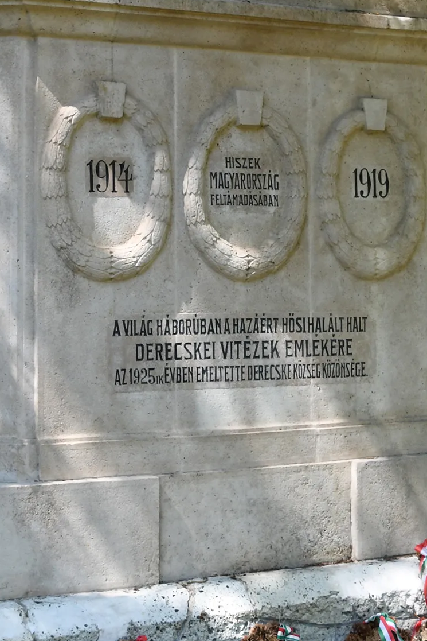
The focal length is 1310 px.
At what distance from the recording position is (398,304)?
5.86m

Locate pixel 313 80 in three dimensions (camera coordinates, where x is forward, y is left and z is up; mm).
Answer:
(5634, -438, 1045)

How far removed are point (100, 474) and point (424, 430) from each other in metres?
1.57

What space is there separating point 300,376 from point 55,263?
121 cm

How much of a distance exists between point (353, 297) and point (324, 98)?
0.88m

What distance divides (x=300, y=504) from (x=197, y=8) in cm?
208

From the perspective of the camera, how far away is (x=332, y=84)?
568cm

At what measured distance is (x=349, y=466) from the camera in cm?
560

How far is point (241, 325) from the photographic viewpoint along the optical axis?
18.0 feet

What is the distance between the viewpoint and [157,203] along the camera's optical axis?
527cm

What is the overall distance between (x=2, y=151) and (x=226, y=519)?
1715 mm

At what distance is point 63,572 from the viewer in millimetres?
4967

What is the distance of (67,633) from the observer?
188 inches

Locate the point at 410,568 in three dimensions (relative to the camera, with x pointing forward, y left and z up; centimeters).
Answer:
(557, -82, -103)

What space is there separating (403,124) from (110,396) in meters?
1.86

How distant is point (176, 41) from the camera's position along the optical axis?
5.30 meters

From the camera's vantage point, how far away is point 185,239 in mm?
5349

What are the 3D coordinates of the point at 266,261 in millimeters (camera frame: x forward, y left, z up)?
(5490, -221, 246)
